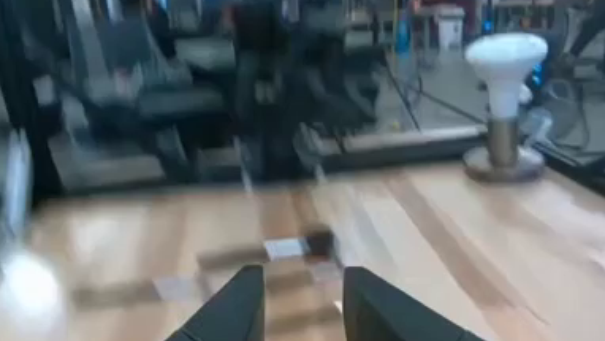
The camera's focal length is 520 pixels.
Looking at this photo, what's the depth of point (544,194)?
[A] 105 centimeters [B] 173 centimeters [C] 39 centimeters [D] 64 centimeters

[D]

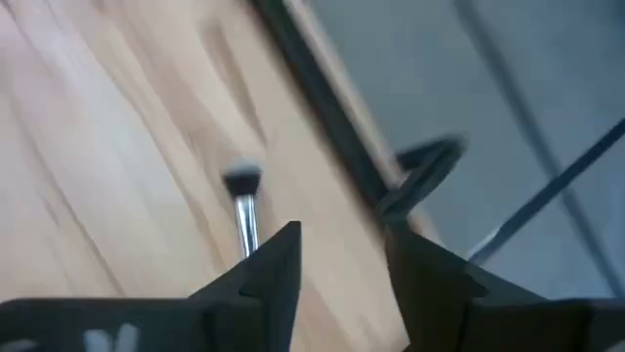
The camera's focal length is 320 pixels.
Looking at this photo, what's the depth of point (368,78)?
[A] 16 centimeters [B] 61 centimeters [C] 118 centimeters [D] 31 centimeters

[C]

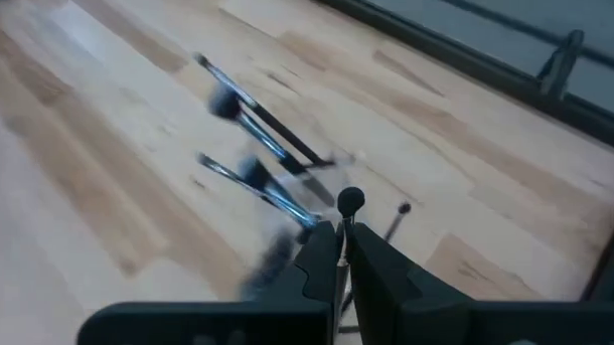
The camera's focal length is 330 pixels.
Looking at this photo, what's the depth of point (120,217)?
[A] 32 centimeters [B] 48 centimeters [C] 107 centimeters [D] 72 centimeters

[A]

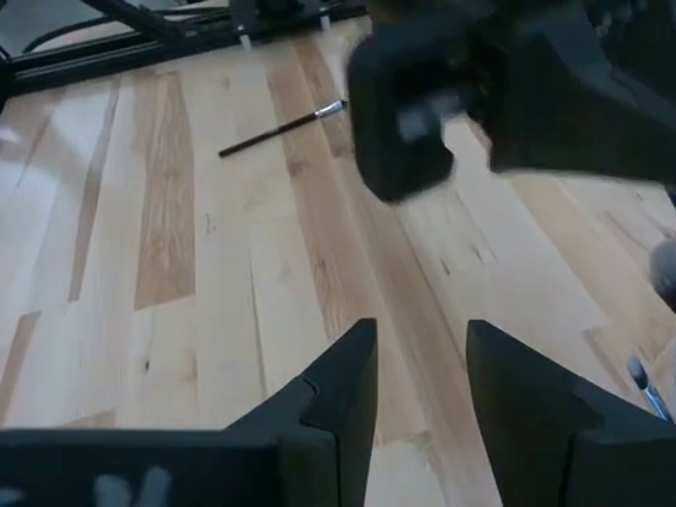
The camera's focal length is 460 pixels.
Looking at this photo, what's the depth of point (644,44)?
[A] 7 centimeters [B] 29 centimeters [C] 14 centimeters

[C]

